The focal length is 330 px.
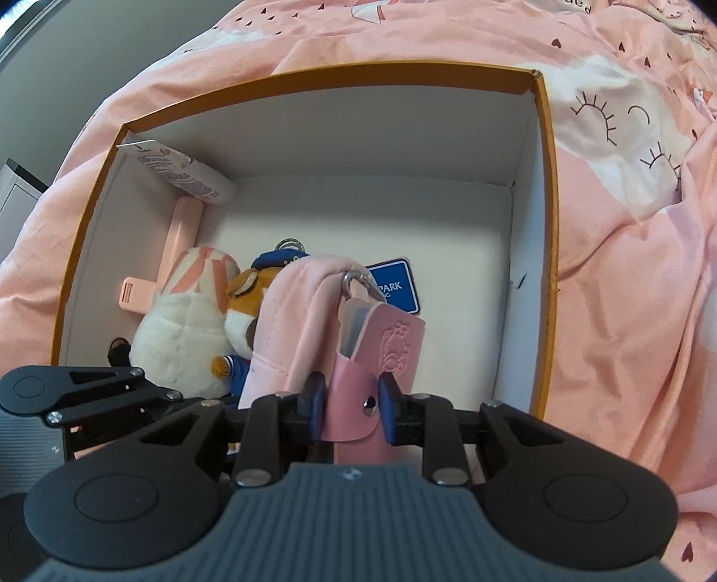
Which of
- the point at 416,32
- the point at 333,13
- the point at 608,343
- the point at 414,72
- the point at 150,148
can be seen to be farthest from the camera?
the point at 333,13

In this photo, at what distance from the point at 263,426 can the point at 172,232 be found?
26.3 cm

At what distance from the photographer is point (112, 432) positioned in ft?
0.378

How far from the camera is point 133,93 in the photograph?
24.5cm

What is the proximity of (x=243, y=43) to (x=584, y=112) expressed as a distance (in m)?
0.369

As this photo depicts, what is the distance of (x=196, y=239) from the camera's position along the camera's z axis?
291mm

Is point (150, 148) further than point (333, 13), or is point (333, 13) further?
point (333, 13)

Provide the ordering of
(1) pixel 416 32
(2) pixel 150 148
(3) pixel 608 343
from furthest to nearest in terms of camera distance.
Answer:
(1) pixel 416 32
(2) pixel 150 148
(3) pixel 608 343

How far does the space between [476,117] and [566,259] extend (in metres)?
0.114

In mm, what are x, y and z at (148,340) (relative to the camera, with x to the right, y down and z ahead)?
(-133, 27, 189)

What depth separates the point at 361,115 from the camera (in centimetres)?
17.9

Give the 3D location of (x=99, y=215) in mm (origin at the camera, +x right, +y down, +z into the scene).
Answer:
(-201, -67, 204)

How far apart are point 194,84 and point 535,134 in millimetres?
316

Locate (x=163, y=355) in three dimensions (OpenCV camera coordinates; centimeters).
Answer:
(-12.1, 3.6, 18.8)

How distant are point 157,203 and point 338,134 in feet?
0.588

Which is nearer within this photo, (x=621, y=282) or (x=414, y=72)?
(x=414, y=72)

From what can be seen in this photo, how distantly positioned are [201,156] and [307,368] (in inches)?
8.49

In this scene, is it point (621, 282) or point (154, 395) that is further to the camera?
point (621, 282)

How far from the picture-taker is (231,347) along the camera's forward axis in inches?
8.15

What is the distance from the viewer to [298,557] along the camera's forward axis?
0.036m

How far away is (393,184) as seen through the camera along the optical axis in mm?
245

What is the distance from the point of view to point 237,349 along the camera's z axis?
19.8cm

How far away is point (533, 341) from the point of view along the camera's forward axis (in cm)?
11.6
